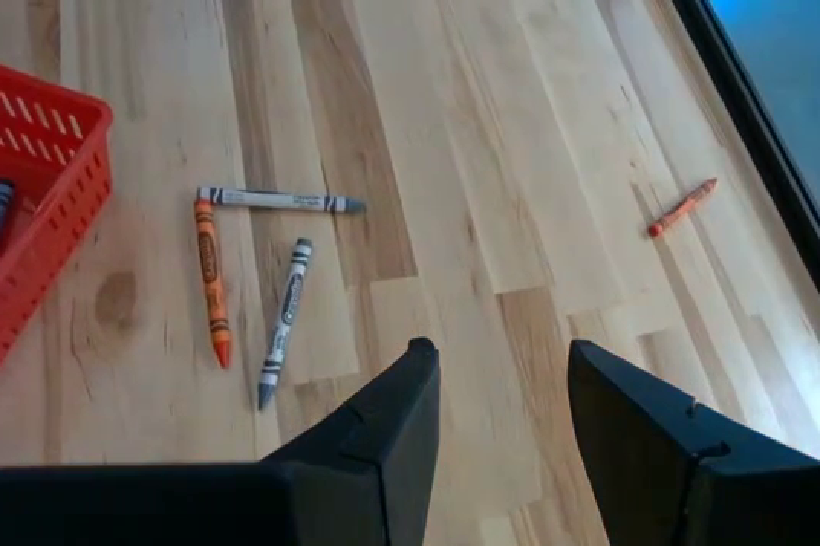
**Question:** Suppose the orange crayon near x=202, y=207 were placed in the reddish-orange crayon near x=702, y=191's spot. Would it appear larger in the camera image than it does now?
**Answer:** no

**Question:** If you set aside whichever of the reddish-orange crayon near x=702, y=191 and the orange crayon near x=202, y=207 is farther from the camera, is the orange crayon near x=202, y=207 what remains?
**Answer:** yes

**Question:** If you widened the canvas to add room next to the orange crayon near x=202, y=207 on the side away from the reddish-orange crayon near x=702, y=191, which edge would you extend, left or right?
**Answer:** left

